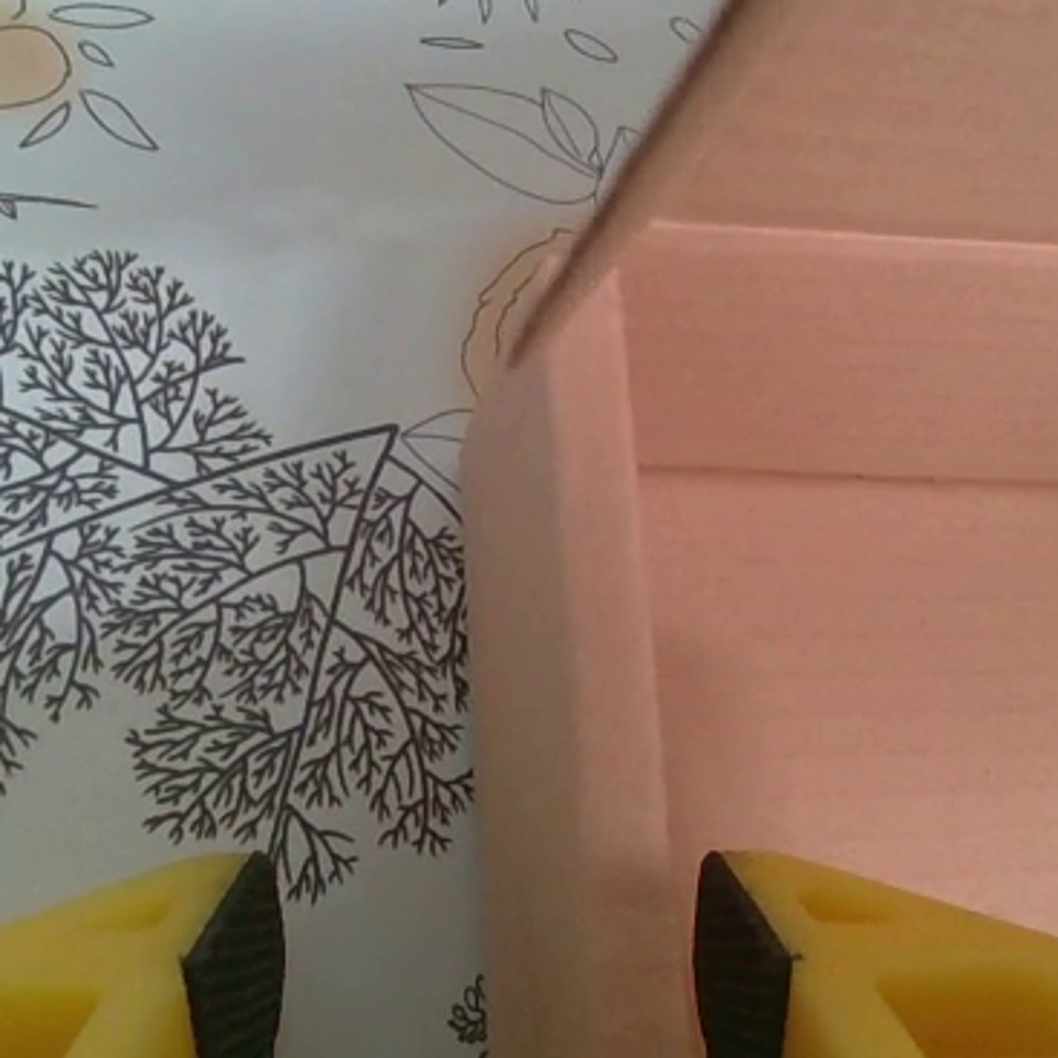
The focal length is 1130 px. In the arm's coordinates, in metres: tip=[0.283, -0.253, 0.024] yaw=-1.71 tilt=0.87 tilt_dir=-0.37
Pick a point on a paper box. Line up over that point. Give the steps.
Paper box: at (975, 612)
Where the gripper would land: (486, 905)
Error right in the image ≈ 0.059 m
Error up in the image ≈ 0.032 m
Image right, in the arm's axes = (cos(yaw), sin(yaw)) = (cos(-1.71), sin(-1.71)) = (-0.139, -0.990)
Image up, in the arm's axes = (-sin(yaw), cos(yaw)) = (0.990, -0.139)
Move = error right × image right + error up × image up = 0.059 × (-0.139, -0.990) + 0.032 × (0.990, -0.139) = (0.023, -0.063) m
Goal = tip + move = (0.283, -0.253) + (0.023, -0.063) = (0.306, -0.316) m
Length of the move = √(0.023² + (-0.063)²) = 0.067 m
Lined up to begin with (within 0.02 m)? 0.067 ≥ 0.02, so no
